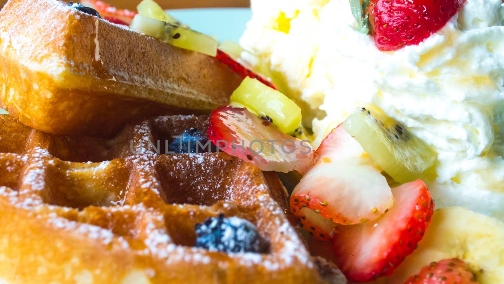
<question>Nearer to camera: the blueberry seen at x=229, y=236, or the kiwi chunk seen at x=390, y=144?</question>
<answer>the blueberry</answer>
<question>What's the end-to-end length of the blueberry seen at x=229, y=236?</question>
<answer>around 1.7 centimetres</answer>
